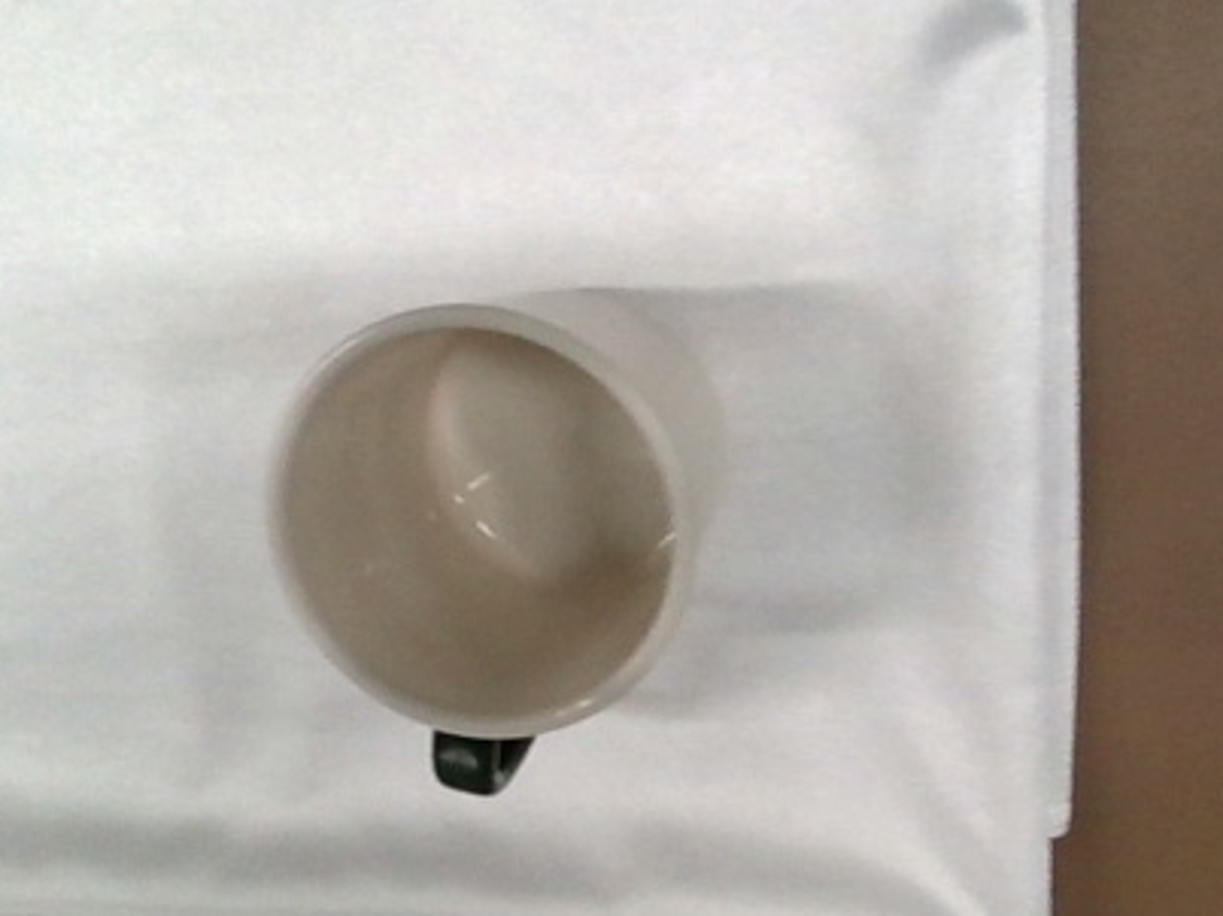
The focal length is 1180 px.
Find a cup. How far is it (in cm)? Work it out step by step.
Location: (499, 468)
Edge pixels: (331, 656), (678, 343)
Size in pixels = sqrt((678 - 331)^2 + (656 - 343)^2) = 467 px
True size ≈ 11.9 cm
Distance from the camera = focal length * true size / size in pixels = 1180 * 11.9 / 467 = 30.1 cm
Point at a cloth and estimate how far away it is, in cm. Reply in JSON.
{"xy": [162, 89], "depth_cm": 31.8}
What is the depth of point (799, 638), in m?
0.33
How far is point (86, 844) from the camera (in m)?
0.38
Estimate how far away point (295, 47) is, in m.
0.31
